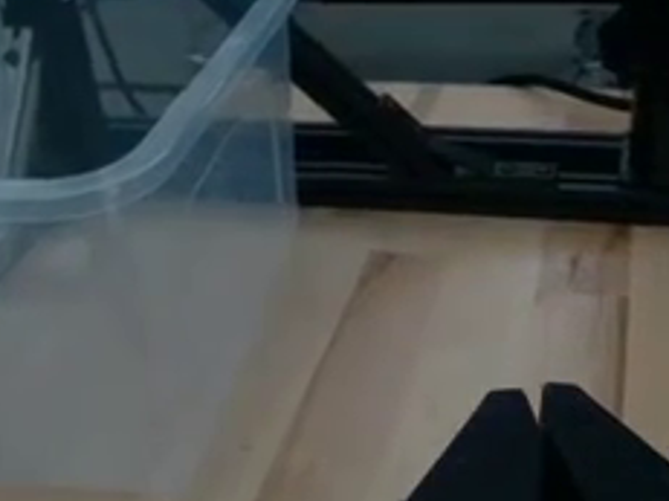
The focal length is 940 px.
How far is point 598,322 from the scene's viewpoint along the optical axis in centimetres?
44.1

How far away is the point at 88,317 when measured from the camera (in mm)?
324

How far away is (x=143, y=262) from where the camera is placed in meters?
0.314

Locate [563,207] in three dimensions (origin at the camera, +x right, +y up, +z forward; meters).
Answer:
(0.128, 0.024, 0.517)

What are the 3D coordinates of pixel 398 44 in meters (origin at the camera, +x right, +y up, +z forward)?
(0.055, 0.173, 0.796)

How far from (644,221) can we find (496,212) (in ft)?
0.269

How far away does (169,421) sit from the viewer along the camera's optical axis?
14.15 inches

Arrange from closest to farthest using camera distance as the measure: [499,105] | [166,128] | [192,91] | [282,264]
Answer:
[166,128]
[192,91]
[282,264]
[499,105]

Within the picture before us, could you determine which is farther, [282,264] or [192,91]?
[282,264]

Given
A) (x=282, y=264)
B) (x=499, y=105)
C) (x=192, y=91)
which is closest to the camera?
(x=192, y=91)

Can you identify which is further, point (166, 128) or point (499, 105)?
point (499, 105)

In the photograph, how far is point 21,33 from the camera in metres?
0.533

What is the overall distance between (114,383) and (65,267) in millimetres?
56

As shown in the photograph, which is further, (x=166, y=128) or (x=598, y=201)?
(x=598, y=201)

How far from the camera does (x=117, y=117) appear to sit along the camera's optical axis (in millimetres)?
559

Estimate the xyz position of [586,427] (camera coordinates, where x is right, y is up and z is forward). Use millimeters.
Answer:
(25, -17, 90)

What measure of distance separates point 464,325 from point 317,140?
188mm

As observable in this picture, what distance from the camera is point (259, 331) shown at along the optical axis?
0.464 m

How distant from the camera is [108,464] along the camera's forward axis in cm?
37.4

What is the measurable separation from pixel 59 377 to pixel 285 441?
99 millimetres

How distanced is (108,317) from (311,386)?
0.419 feet

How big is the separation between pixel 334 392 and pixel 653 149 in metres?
0.219

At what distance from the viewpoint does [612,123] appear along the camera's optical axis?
60.9 cm
